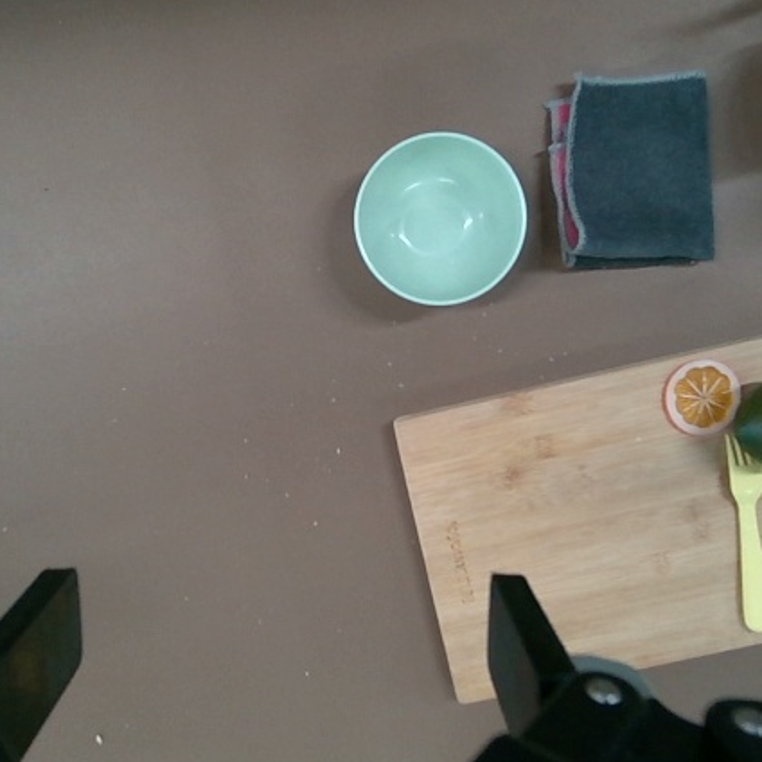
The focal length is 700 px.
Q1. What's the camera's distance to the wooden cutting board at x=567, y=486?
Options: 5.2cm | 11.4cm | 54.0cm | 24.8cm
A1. 54.0cm

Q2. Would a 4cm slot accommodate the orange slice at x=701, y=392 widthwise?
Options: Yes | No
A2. No

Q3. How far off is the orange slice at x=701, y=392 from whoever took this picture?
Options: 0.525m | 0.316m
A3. 0.525m

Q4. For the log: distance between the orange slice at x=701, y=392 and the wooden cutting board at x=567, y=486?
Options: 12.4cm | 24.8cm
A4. 12.4cm

